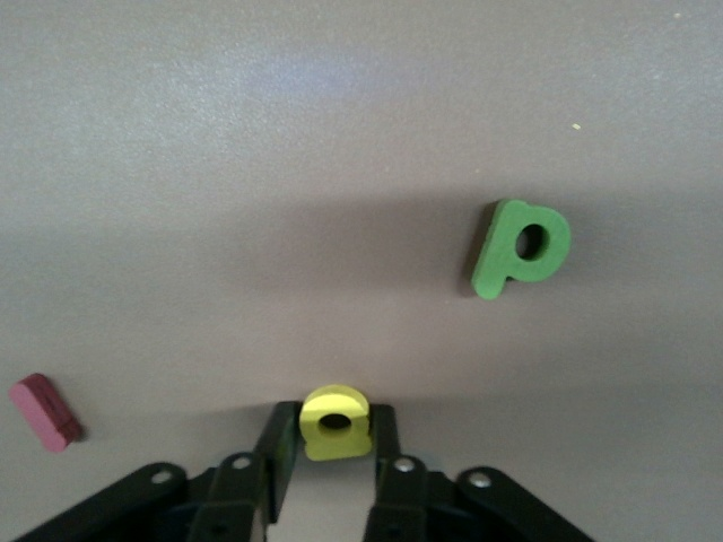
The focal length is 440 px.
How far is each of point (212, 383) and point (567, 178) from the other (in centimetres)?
13.7

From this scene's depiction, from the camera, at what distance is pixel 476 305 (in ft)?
0.481

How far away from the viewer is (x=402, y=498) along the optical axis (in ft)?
0.336

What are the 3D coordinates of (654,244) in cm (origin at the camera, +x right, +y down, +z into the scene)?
(9.5, -0.9, 14.2)

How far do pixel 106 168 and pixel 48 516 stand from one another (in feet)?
0.446

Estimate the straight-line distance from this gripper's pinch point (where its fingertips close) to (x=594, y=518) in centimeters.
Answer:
10.5

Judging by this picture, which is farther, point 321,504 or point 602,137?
point 321,504

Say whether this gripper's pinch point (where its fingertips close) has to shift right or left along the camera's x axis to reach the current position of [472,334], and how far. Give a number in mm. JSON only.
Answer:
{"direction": "right", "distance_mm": 48}

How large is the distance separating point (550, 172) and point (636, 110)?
3.1 centimetres

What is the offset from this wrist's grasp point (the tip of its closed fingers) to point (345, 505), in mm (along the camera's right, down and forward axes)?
(4, 29, 1)

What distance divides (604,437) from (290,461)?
0.372 feet

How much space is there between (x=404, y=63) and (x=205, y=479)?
0.132 meters

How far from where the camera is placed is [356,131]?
0.441ft

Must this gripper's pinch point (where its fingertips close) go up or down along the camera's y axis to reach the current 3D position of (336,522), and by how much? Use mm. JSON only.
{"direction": "down", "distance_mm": 36}

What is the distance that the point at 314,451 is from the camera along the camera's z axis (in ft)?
0.503

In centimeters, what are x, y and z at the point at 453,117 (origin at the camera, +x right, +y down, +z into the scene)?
(2.7, -4.7, 13.3)

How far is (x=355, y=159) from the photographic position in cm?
13.6

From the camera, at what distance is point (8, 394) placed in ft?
0.508

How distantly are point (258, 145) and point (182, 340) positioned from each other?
71 millimetres

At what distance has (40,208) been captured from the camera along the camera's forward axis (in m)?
0.140

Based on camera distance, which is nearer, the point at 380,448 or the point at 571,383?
the point at 380,448

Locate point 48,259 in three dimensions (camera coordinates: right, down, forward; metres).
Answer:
(-0.105, -0.005, 0.144)

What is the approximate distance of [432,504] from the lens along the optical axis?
10.7cm

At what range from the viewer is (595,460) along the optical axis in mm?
160
